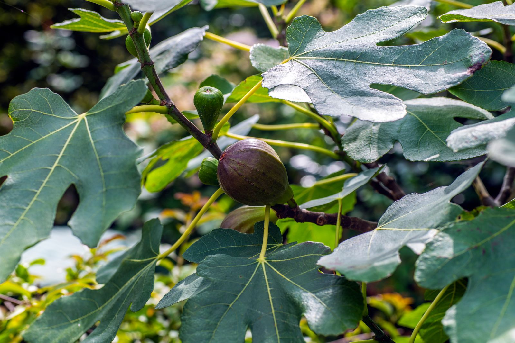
Camera distance of the large green leaf near 372,63?
a. 692 millimetres
b. 389 millimetres
-> b. 389 millimetres
What's the range from the camera to pixel 231,275?
a. 354 millimetres
b. 34 millimetres
c. 74 millimetres
d. 162 millimetres
-> a. 354 millimetres
How far is it from pixel 458,40 over to the large green leaf near 372,63?
a. 95 millimetres
b. 166 millimetres
c. 54 millimetres
-> c. 54 millimetres
How far back from the lens is pixel 22,152?
a. 356 millimetres
b. 623 millimetres
c. 1906 millimetres
d. 1090 millimetres
-> a. 356 millimetres
